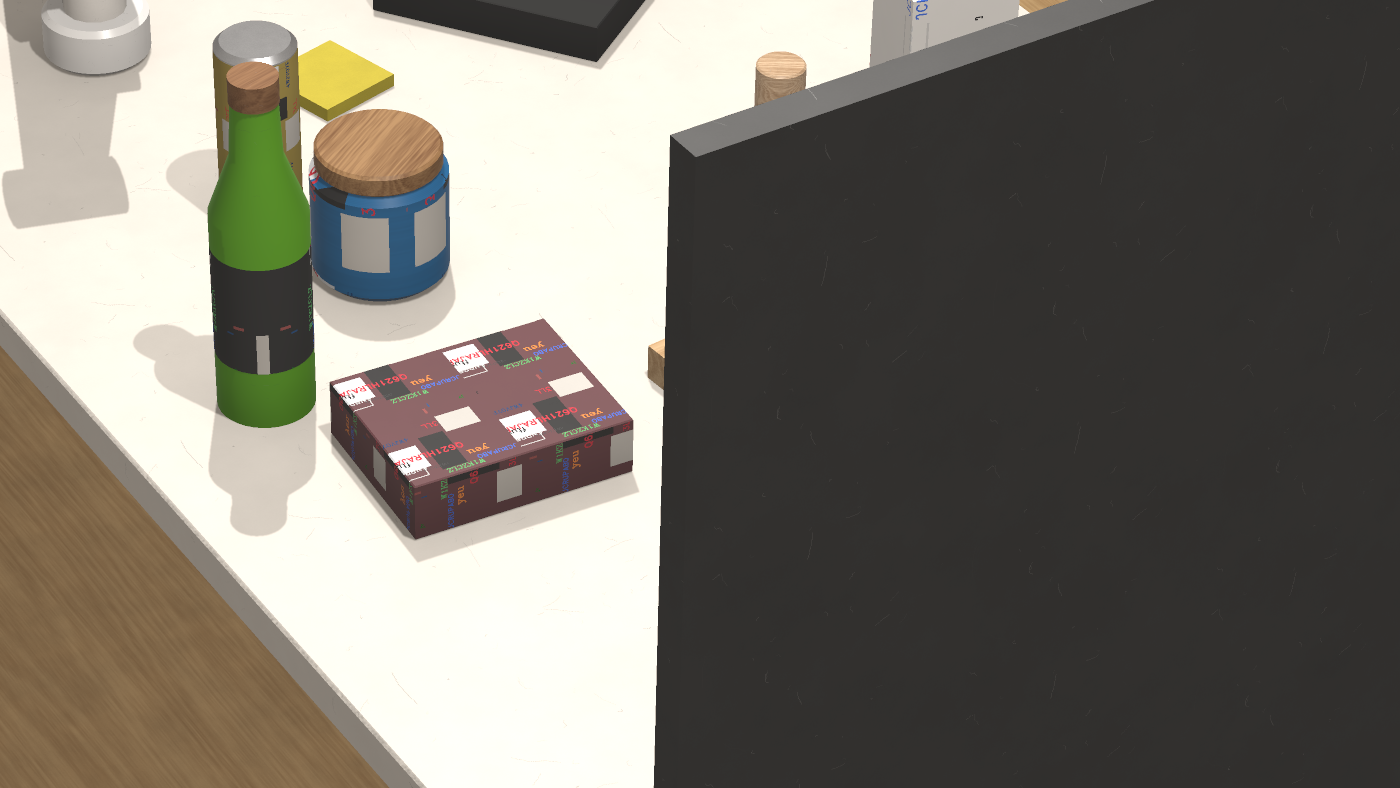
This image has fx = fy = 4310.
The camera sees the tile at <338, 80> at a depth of 288 centimetres.
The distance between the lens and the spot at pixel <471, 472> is 249 centimetres.
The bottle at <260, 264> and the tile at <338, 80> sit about 39 centimetres from each other.
